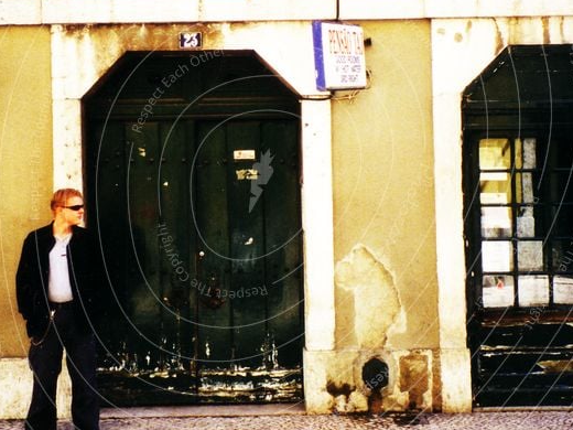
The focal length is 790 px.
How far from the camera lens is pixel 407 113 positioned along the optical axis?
728 centimetres

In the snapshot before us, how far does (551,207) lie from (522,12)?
71.9 inches

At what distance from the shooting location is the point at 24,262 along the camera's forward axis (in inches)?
224

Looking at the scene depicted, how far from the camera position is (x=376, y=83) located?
286 inches

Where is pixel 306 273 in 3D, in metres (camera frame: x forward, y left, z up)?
(7.25, -0.18, -0.54)

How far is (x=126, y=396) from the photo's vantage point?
743 centimetres

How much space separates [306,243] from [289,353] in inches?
44.3

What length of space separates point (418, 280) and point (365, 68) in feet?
6.49

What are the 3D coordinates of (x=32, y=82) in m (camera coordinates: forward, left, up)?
(7.08, 2.29, 1.20)

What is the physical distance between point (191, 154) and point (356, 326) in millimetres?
2214

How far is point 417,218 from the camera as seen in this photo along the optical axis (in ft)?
23.9

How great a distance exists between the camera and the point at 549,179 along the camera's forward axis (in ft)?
24.9

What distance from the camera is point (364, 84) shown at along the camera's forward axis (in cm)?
713

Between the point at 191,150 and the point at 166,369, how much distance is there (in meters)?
2.08

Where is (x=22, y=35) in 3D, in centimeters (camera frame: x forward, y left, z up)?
(707, 238, 161)

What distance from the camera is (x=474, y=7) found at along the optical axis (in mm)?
7251

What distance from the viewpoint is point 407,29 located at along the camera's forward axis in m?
7.27

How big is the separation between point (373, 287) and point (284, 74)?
209cm
